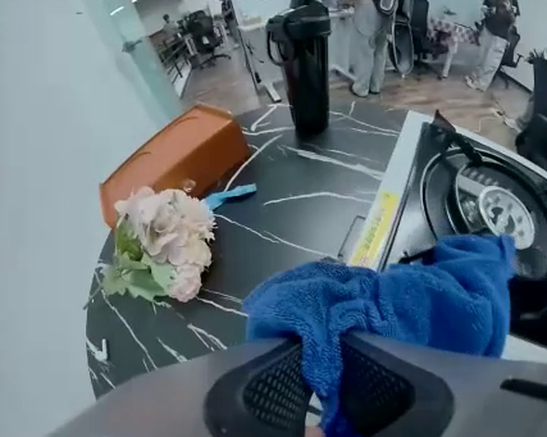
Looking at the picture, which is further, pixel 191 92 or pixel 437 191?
pixel 191 92

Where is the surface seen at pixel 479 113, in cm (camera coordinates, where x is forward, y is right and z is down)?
(117.9, 205.5, -118.9)

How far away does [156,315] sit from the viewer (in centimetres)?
23.5

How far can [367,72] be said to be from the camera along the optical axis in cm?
143.9

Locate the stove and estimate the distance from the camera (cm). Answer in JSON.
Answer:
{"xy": [410, 158], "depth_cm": 15.9}

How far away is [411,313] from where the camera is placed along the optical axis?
8.2cm

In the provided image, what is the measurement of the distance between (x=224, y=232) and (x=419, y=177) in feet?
0.801

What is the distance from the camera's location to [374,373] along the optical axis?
5.6 cm

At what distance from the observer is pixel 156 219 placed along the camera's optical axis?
0.642 feet

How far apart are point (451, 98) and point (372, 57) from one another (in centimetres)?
107.6

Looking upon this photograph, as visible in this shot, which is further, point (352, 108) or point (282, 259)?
point (352, 108)

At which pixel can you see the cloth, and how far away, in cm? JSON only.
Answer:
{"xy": [419, 305], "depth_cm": 8.3}

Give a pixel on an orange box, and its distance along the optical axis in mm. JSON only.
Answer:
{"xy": [182, 158], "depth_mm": 277}

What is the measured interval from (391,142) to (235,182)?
0.273 metres

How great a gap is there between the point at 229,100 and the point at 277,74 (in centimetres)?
62.6

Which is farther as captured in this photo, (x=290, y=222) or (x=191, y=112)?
(x=191, y=112)

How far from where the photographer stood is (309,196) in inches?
10.45

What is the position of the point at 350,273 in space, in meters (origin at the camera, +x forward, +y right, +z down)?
(0.101, 0.043, 0.032)

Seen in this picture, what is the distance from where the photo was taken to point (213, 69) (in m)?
3.105

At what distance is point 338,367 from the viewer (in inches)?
3.05

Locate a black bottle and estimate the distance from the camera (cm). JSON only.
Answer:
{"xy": [305, 68], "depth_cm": 24.9}
